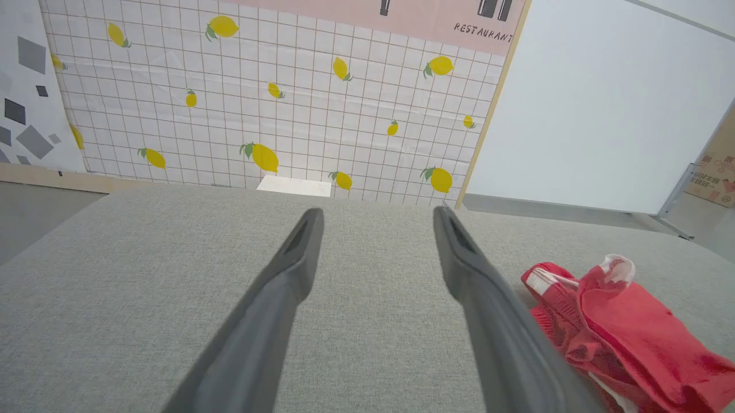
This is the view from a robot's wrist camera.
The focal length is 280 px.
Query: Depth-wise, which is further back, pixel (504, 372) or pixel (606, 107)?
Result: Pixel (606, 107)
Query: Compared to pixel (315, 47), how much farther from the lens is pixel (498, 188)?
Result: 45.3 centimeters
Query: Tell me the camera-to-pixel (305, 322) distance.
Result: 24.0 centimeters
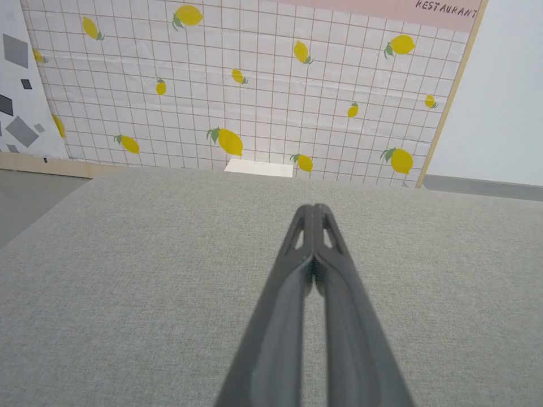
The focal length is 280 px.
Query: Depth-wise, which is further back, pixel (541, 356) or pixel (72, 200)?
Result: Pixel (72, 200)
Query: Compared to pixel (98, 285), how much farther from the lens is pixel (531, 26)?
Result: 52.5 centimeters
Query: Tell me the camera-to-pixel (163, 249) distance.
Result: 31.4 centimeters
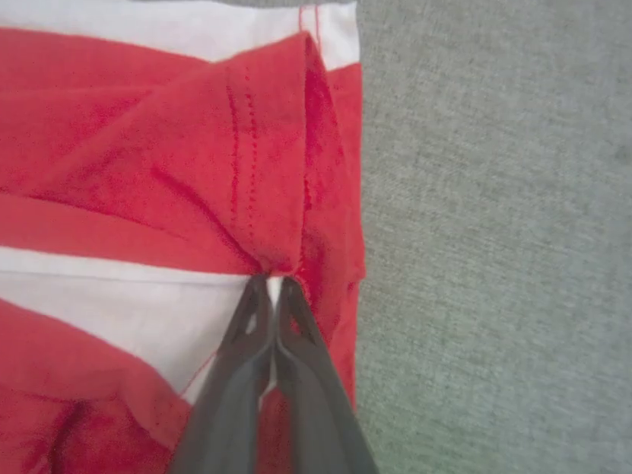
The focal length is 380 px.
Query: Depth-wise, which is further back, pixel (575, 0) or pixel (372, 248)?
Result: Pixel (575, 0)
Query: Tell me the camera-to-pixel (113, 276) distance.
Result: 9.0 centimeters
